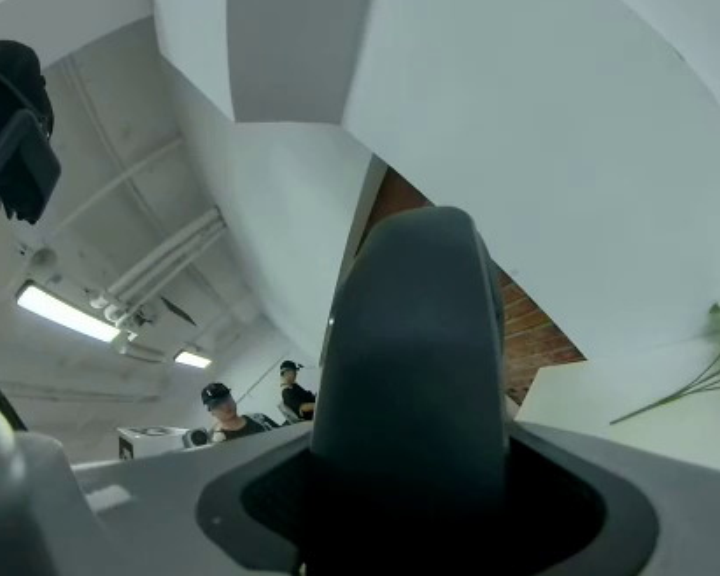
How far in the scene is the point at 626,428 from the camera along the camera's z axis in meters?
0.190

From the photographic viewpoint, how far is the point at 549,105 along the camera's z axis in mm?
188

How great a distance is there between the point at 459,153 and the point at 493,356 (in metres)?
0.319

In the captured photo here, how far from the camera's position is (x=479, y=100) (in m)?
0.243

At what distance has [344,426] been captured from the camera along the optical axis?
0.084 metres

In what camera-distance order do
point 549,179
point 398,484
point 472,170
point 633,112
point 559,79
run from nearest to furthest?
1. point 398,484
2. point 633,112
3. point 559,79
4. point 549,179
5. point 472,170

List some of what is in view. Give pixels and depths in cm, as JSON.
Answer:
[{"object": "telephone", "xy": [402, 361], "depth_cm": 9.0}]

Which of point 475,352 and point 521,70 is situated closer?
point 475,352

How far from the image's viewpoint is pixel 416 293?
0.098 meters

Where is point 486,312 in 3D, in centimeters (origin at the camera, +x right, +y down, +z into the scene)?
(4.5, 0.9, 8.7)

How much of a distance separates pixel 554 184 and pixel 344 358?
0.986ft

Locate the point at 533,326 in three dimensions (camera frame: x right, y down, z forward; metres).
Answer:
(0.514, 0.117, 0.674)

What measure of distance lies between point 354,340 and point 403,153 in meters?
0.375

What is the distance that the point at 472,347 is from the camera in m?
0.084

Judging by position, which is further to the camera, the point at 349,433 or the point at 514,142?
the point at 514,142

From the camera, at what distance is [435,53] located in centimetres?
24.0

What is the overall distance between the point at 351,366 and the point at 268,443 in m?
0.041

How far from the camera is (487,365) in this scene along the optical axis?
0.259ft
